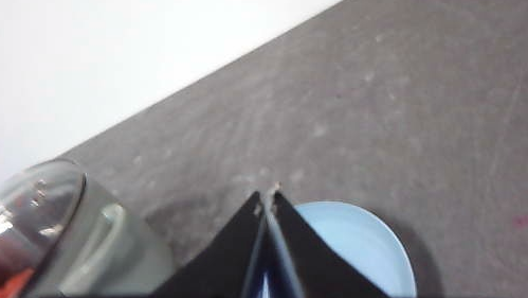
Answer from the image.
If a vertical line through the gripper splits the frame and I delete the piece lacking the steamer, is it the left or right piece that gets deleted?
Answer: Right
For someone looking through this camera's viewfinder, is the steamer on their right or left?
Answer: Left
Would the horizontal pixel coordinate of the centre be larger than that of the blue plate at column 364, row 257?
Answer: No
